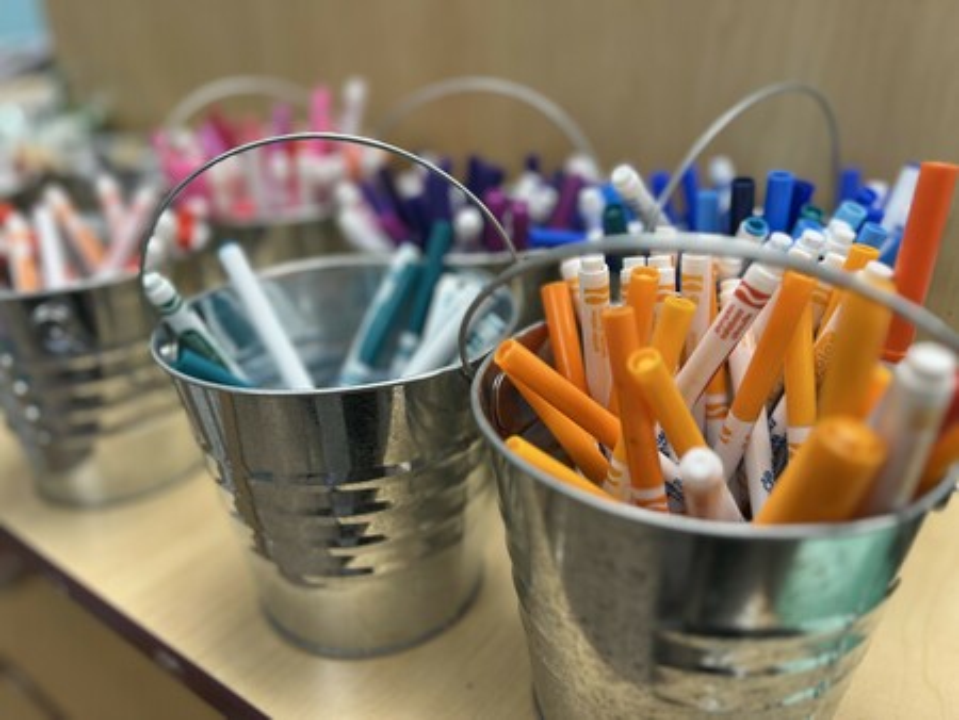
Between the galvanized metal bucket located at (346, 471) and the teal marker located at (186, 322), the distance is 9.3 cm.
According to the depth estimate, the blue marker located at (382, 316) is 56.2 cm from the camera.
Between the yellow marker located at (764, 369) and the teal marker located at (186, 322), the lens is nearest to the yellow marker.
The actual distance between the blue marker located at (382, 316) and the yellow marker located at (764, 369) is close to 18.8 cm.
